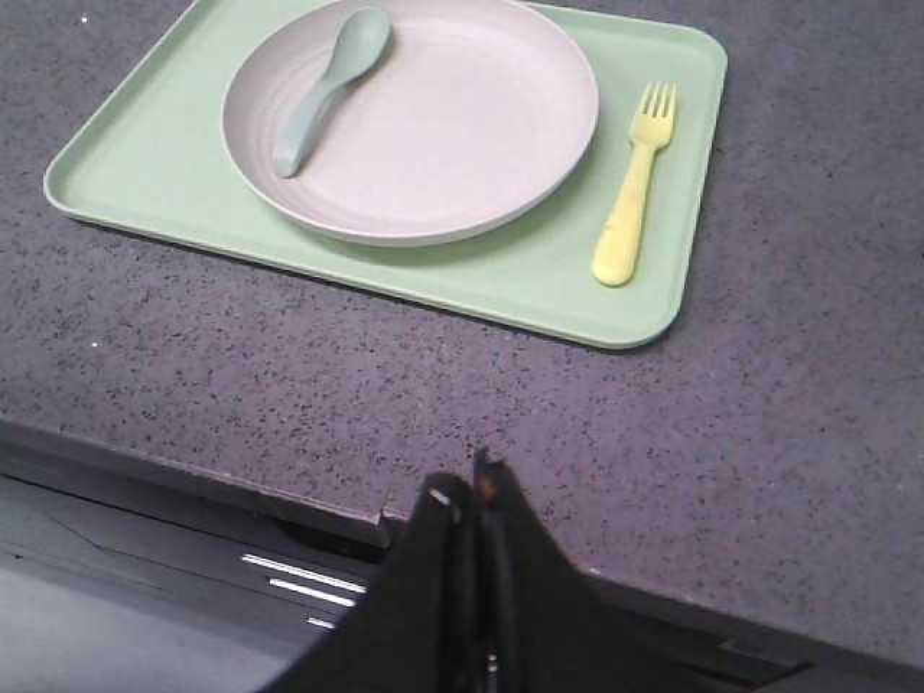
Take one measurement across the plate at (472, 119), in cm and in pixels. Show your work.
Actual span ≈ 22.0 cm
Opposite edges: (223, 122), (595, 122)
Apparent span = 595 − 223 = 372 px
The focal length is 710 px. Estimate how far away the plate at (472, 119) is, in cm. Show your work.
Depth = focal length × actual span ÷ apparent span = 710 × 22.0 ÷ 372 = 42.0 cm
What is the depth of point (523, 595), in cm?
7.7
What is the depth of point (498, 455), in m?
0.334
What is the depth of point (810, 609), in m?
0.292
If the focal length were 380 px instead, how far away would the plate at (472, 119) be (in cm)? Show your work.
Depth = focal length × actual span ÷ apparent span = 380 × 22.0 ÷ 372 = 22.5 cm
